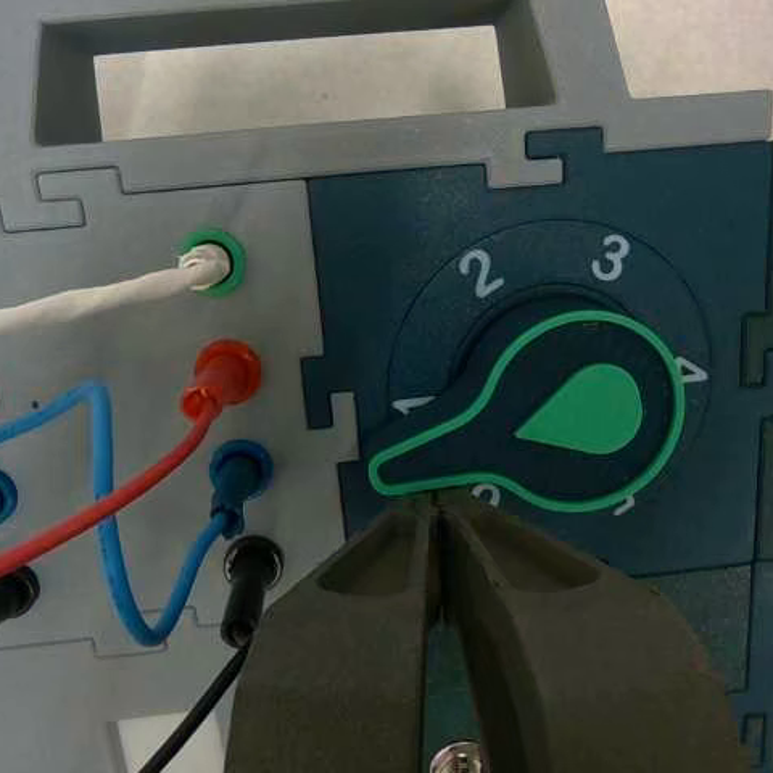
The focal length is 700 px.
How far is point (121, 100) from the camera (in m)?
0.222
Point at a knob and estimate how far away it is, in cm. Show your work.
Location: (545, 414)
Endpoints: (520, 496), (539, 299)
Size in the image = sqrt((539 - 520)^2 + (496 - 299)^2) = 198 px
Real size ≈ 4.3 cm
Distance from the camera = focal length * real size / size in the image = 700 * 4.3 / 198 = 15.2 cm
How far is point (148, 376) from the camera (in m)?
0.155
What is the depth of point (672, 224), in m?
0.152
